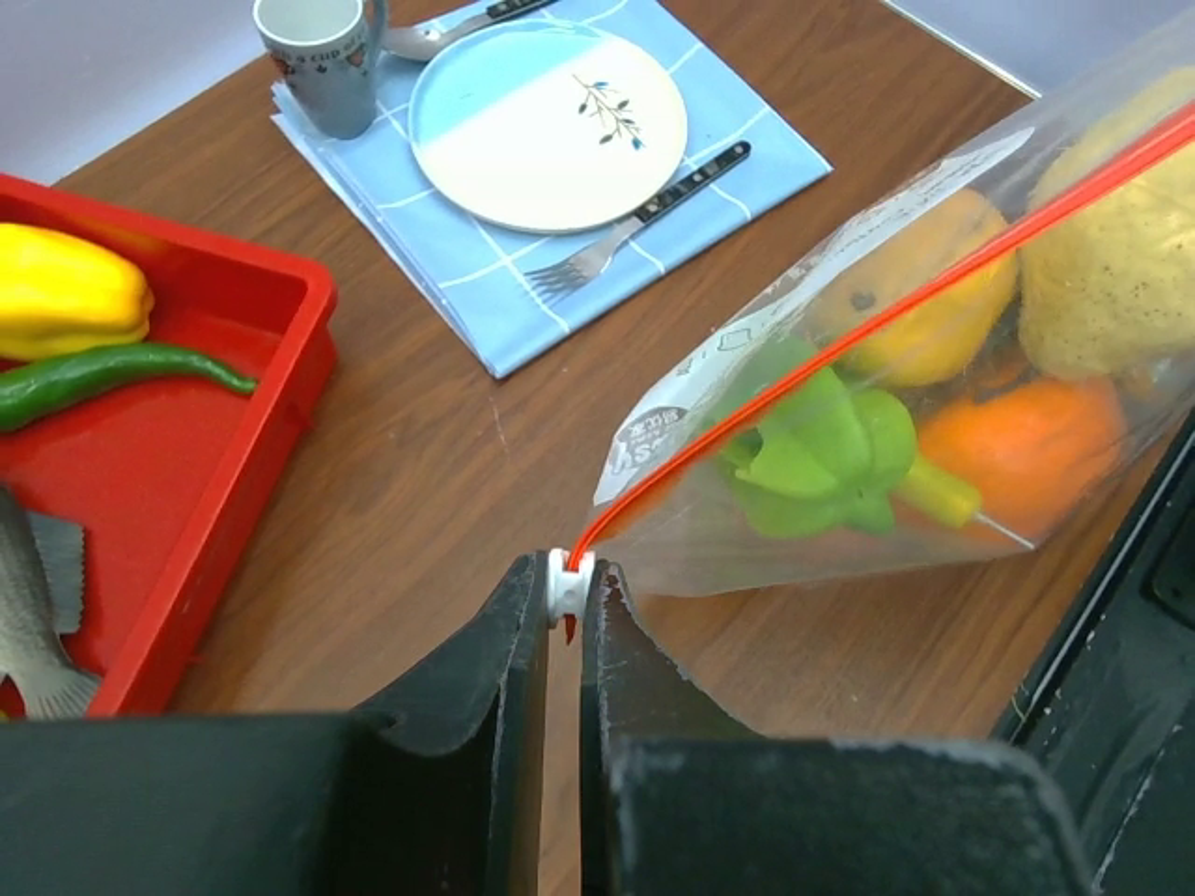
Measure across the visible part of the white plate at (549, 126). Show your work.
True size ≈ 20.8 cm
Edge pixels: (409, 126), (686, 126)
Apparent size = 686 - 409 = 277 px
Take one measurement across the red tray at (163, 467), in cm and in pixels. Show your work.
True size ≈ 26.5 cm
Edge pixels: (168, 223), (168, 702)
Apparent size = 702 - 223 = 479 px
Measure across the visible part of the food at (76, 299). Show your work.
True size ≈ 6.6 cm
Edge pixels: (76, 238), (76, 351)
Apparent size = 351 - 238 = 113 px
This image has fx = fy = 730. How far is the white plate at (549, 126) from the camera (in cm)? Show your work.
Distance from the camera = focal length · true size / apparent size = 730 · 20.8 / 277 = 54.8 cm
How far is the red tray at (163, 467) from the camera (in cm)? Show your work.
Distance from the camera = focal length · true size / apparent size = 730 · 26.5 / 479 = 40.4 cm
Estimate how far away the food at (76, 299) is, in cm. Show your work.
Distance from the camera = focal length · true size / apparent size = 730 · 6.6 / 113 = 42.6 cm
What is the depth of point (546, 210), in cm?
51.6
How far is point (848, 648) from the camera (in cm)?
42.6
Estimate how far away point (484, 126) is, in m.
0.543
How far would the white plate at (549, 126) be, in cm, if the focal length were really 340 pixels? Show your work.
Distance from the camera = focal length · true size / apparent size = 340 · 20.8 / 277 = 25.5 cm
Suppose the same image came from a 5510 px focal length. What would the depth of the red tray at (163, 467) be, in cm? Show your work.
Distance from the camera = focal length · true size / apparent size = 5510 · 26.5 / 479 = 304.8 cm
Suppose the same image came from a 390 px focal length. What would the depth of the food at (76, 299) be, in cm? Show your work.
Distance from the camera = focal length · true size / apparent size = 390 · 6.6 / 113 = 22.8 cm
